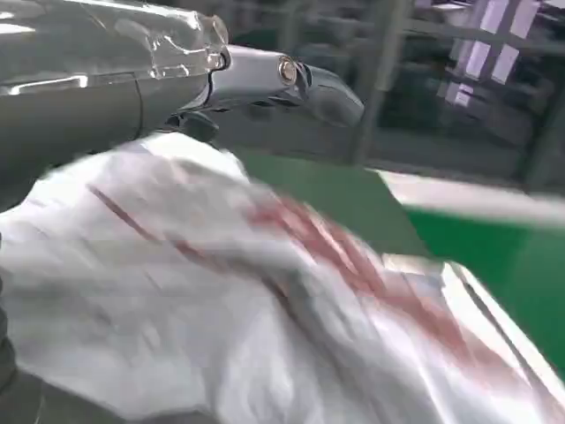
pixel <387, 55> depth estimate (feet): 8
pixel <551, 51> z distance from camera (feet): 8
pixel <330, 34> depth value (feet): 8
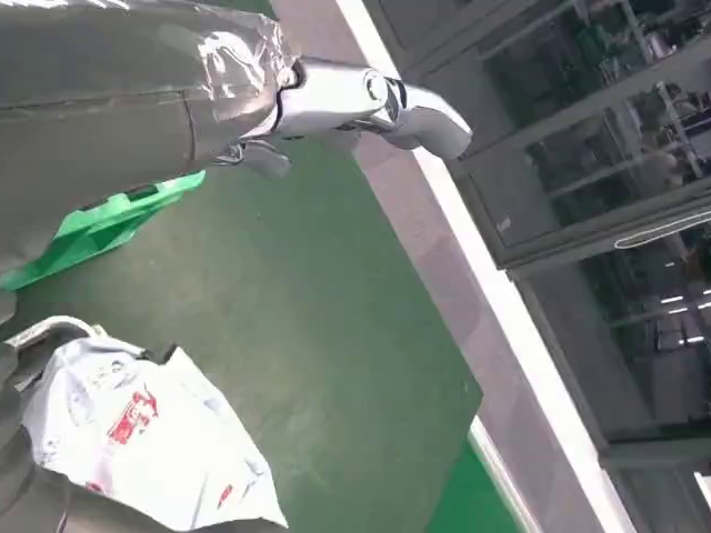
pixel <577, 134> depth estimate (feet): 8
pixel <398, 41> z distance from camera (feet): 8
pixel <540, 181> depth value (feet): 8
